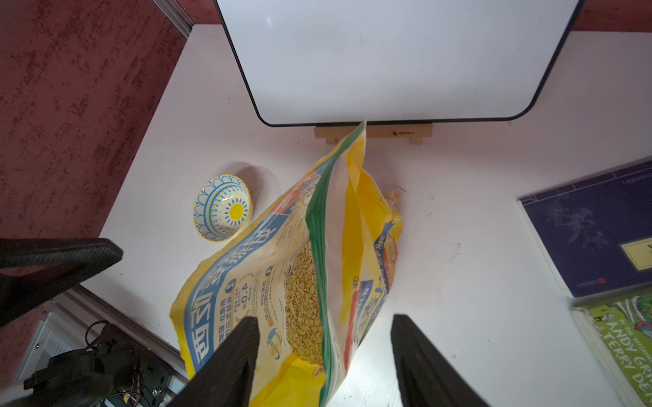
the spot at pixel [477, 385] z distance from camera (cm): 30.8
the spot at pixel [233, 24] z distance from camera (cm): 32.4
the pouch at [229, 299] z distance from camera (cm): 18.9
the spot at pixel [162, 266] z distance from camera (cm): 49.1
the spot at pixel [265, 122] z distance from camera (cm): 42.8
the spot at pixel [550, 17] z distance from camera (cm): 24.0
